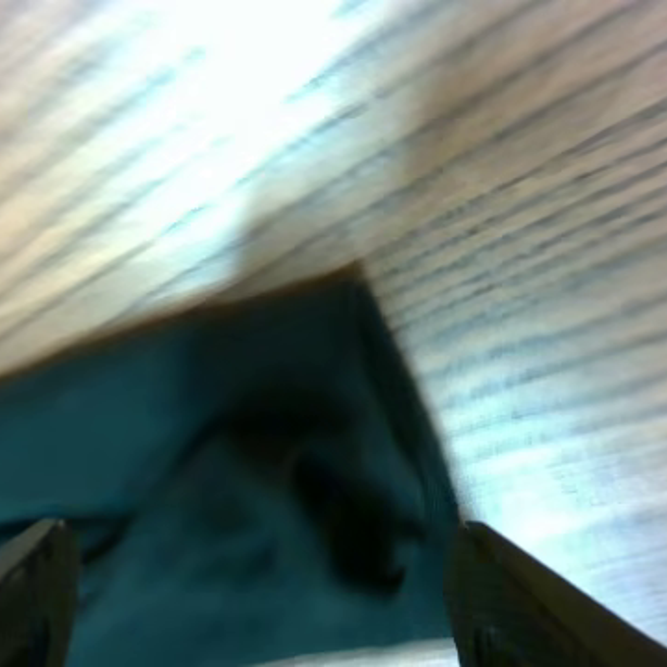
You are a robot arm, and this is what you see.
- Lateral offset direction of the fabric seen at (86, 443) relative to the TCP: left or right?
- Left
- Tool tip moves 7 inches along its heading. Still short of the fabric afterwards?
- No
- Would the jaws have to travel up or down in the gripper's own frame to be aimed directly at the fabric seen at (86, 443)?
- Down
